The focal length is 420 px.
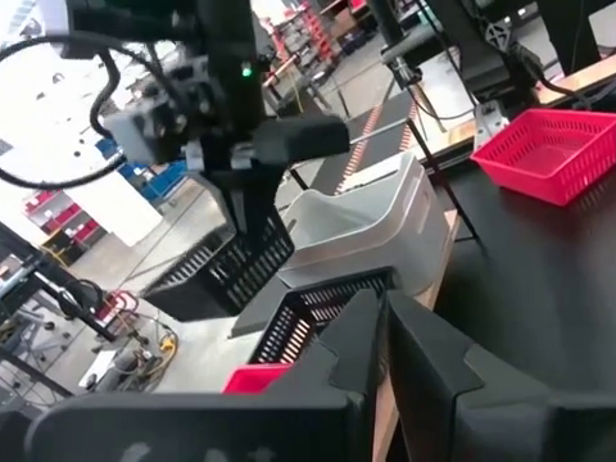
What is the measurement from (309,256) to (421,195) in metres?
0.14

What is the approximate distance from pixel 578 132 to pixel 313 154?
1.314ft

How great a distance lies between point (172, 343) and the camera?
3.02m

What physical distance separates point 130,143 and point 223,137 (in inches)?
2.42

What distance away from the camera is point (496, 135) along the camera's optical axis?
55.3cm

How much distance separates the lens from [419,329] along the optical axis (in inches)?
3.09

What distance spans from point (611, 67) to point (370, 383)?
2.466ft

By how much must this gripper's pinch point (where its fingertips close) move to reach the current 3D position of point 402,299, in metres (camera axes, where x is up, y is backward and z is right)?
(0.004, 0.012, 0.003)

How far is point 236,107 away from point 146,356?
3.07 meters

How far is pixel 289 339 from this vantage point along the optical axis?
0.48 metres

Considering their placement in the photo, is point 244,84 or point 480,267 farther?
point 480,267

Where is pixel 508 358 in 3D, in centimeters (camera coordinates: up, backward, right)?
(-11.5, -35.7, 18.0)

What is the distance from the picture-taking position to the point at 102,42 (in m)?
0.26

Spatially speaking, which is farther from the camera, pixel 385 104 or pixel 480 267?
pixel 385 104

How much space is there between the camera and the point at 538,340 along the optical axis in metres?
0.35

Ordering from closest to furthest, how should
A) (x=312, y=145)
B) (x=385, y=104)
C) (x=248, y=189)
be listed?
(x=312, y=145), (x=248, y=189), (x=385, y=104)

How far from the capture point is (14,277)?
2.86 meters

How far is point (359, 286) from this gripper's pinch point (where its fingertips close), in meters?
0.34

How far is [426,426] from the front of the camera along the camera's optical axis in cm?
6.8

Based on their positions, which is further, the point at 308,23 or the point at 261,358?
the point at 308,23

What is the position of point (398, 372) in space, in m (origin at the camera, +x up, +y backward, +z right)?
(-0.029, -0.084, 0.019)

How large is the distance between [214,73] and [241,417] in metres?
0.29

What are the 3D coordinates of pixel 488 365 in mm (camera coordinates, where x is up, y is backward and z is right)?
(-21, -64, 29)

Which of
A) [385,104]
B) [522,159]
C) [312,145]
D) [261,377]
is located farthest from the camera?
[385,104]

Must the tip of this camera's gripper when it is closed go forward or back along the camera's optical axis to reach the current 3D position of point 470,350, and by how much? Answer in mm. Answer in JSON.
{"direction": "back", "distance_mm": 39}

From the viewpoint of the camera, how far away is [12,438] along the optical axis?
216.6 centimetres

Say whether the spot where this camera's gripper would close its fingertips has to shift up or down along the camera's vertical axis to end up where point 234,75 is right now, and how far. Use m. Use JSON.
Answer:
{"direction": "up", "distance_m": 0.130}
